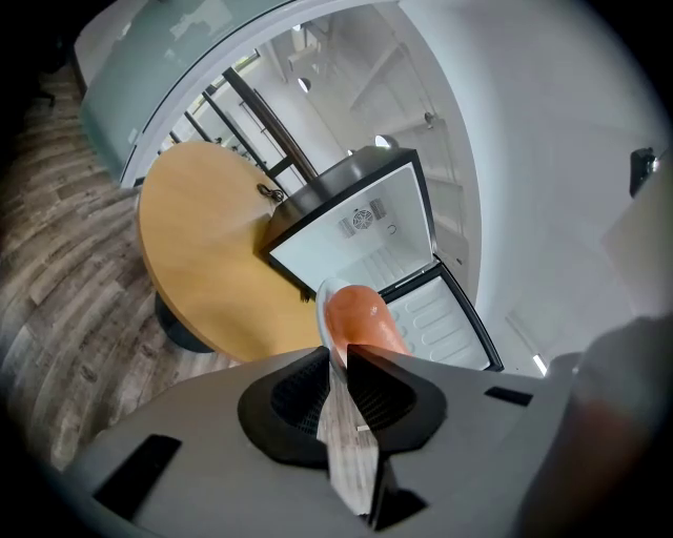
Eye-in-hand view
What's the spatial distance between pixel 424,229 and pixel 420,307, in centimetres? approximately 26.3 centimetres
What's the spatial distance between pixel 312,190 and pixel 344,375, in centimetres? approximately 48.7 centimetres
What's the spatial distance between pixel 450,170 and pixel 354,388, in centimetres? approximately 377.0 centimetres
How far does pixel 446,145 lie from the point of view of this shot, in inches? approximately 81.3 inches
